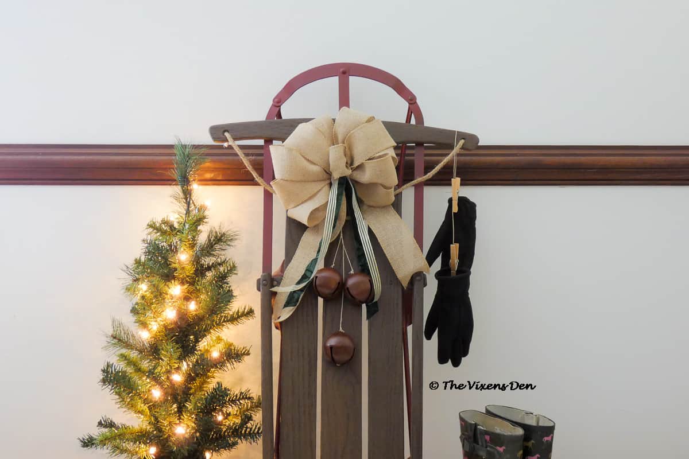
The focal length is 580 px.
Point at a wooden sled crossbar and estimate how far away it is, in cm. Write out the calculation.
Location: (390, 126)
Edge pixels: (211, 128), (477, 138)
Size in the image = √((477 − 211)² + (138 − 128)²) = 266 px
True size ≈ 56.7 cm
Distance = focal length × true size ÷ size in the image = 580 × 56.7 ÷ 266 = 123.6 cm
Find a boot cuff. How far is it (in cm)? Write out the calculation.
Location: (519, 416)
Edge pixels: (486, 408), (554, 425)
Size in the image = √((554 − 486)² + (425 − 408)²) = 70 px
True size ≈ 15.5 cm
Distance = focal length × true size ÷ size in the image = 580 × 15.5 ÷ 70 = 128.4 cm
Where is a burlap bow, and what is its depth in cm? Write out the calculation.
Location: (320, 188)
Edge pixels: (289, 316), (344, 107)
Size in the image = √((344 − 289)² + (316 − 107)²) = 216 px
True size ≈ 44.3 cm
Distance = focal length × true size ÷ size in the image = 580 × 44.3 ÷ 216 = 119.0 cm
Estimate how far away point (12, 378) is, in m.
1.45
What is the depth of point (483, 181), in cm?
146.2
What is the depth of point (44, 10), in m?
1.45
